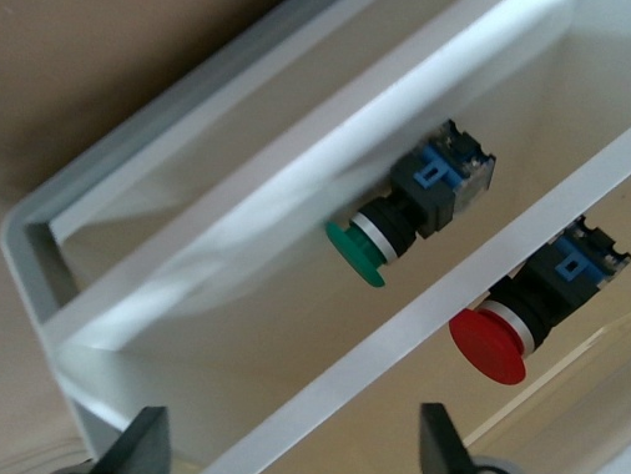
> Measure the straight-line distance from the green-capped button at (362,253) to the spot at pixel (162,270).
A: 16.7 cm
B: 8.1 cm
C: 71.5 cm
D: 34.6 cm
B: 8.1 cm
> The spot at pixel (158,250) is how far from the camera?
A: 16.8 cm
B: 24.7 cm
A: 16.8 cm
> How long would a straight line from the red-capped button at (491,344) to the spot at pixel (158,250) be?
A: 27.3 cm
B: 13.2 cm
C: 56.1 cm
B: 13.2 cm
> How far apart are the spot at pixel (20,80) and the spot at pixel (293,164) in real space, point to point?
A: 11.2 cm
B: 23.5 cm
A: 11.2 cm
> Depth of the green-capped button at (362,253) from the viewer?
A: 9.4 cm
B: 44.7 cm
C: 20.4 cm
C: 20.4 cm
